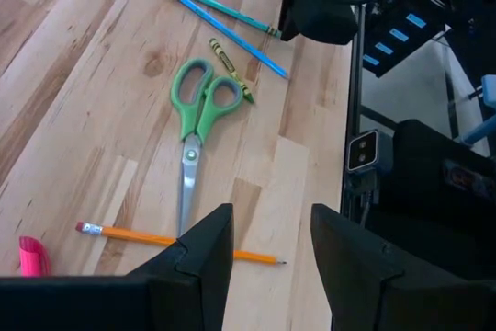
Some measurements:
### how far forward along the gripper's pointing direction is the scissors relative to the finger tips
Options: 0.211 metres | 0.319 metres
0.211 metres

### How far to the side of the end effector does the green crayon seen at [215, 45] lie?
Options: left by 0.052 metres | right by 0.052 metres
left by 0.052 metres

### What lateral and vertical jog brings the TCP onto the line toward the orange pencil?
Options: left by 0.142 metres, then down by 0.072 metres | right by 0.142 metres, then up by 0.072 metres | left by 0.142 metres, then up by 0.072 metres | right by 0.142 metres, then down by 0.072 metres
left by 0.142 metres, then down by 0.072 metres

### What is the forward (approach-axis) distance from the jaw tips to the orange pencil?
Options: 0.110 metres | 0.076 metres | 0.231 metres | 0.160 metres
0.110 metres

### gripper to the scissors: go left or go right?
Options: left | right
left

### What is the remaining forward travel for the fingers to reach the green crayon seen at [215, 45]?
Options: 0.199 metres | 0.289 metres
0.289 metres

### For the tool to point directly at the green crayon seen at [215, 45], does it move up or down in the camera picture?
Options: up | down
up

